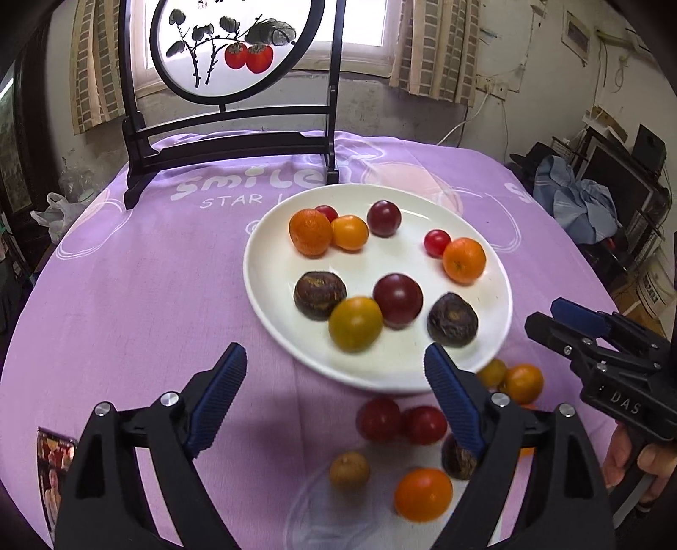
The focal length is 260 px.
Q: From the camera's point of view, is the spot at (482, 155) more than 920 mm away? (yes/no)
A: No
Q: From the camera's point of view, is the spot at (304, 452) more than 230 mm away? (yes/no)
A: No
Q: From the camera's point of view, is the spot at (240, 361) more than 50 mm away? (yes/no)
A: Yes
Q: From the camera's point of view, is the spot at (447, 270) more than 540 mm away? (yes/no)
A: No
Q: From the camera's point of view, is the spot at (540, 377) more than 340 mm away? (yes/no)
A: No
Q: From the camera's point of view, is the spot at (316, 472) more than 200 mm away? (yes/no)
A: No
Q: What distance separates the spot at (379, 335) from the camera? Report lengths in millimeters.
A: About 203 mm
